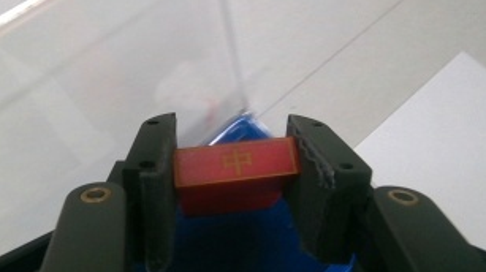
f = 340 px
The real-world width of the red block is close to 3.5 centimeters.
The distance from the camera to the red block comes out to 9.8 centimeters.
